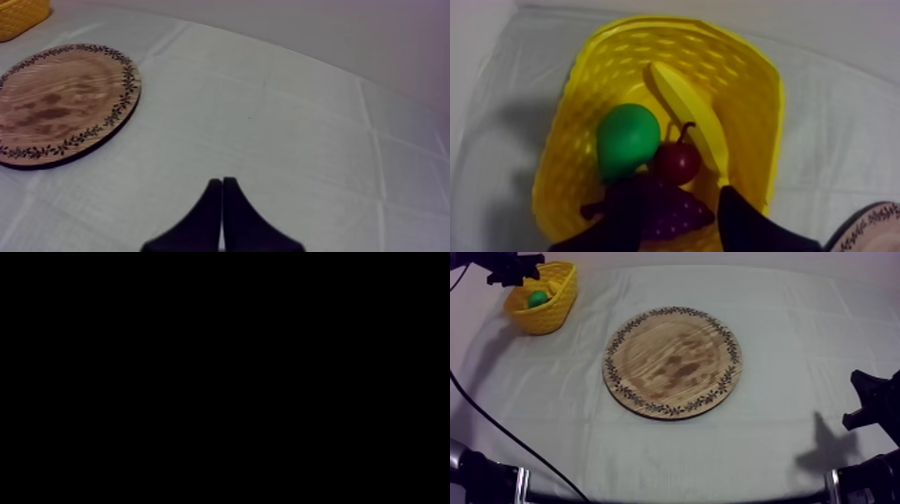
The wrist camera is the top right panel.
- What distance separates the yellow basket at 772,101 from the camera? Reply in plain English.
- The camera depth at the yellow basket at 772,101 is 236 millimeters.
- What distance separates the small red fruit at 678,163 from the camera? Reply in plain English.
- The camera depth at the small red fruit at 678,163 is 267 millimeters.
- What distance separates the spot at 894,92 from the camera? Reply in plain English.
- The camera depth at the spot at 894,92 is 373 millimeters.
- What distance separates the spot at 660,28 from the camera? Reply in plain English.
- The camera depth at the spot at 660,28 is 259 millimeters.
